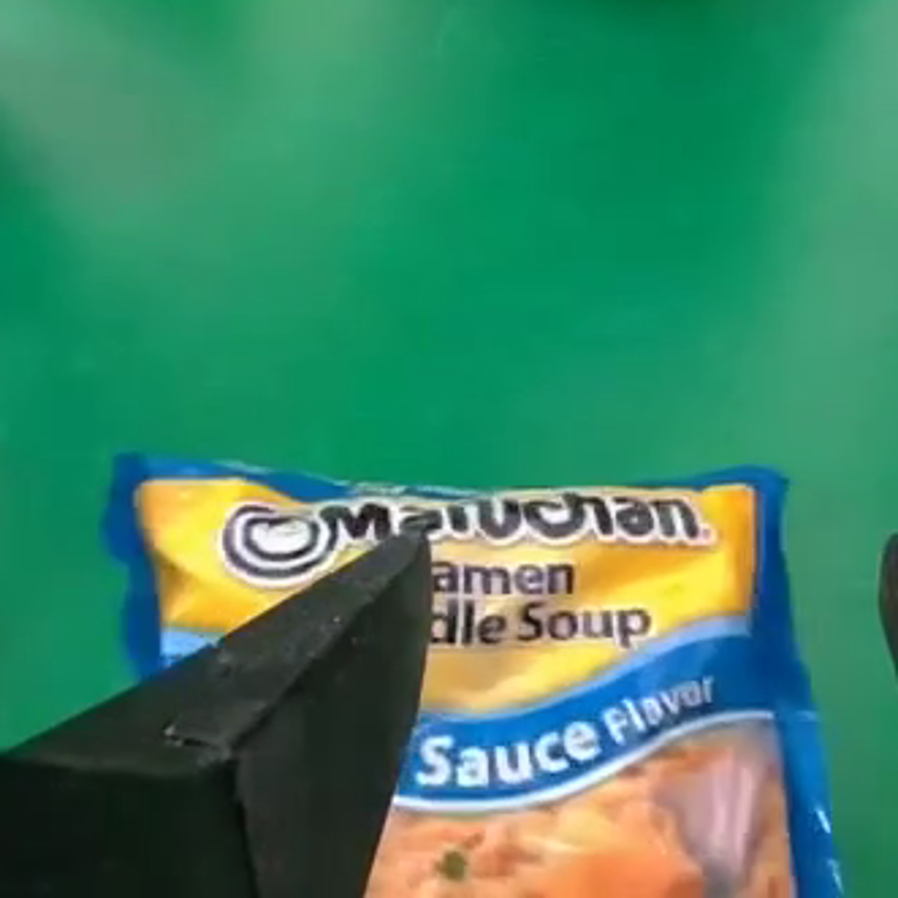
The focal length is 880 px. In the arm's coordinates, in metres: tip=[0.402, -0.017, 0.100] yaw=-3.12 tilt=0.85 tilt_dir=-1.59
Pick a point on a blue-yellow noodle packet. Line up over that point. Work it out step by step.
Blue-yellow noodle packet: pixel (617, 763)
Going straight down, the gripper lands at: (623, 679)
Gap right in the picture ≈ -0.001 m
Gap up in the picture ≈ -0.015 m
Picture right, in the arm's axes = (cos(yaw), sin(yaw)) = (cos(-3.12), sin(-3.12)) = (-1.000, -0.022)
Picture up, in the arm's axes = (-sin(yaw), cos(yaw)) = (0.022, -1.000)
Move = gap right × picture right + gap up × picture up = -0.001 × (-1.000, -0.022) + (-0.015) × (0.022, -1.000) = (0.001, 0.015) m
New position = tip + move = (0.402, -0.017) + (0.001, 0.015) = (0.403, -0.002) m
Length of the move = √(0.001² + 0.015²) = 0.015 m
Lined up to begin with (within 0.02 m)? 0.015 < 0.02, so yes
